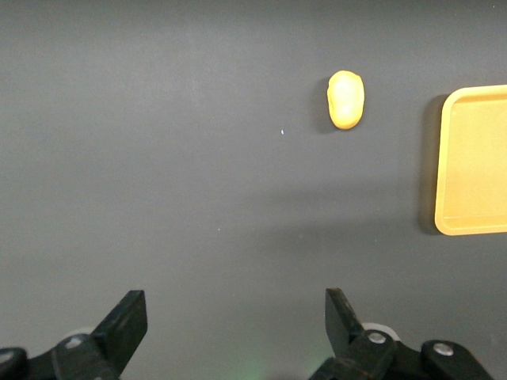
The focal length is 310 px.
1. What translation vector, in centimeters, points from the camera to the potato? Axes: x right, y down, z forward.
(14.7, -15.2, 49.8)
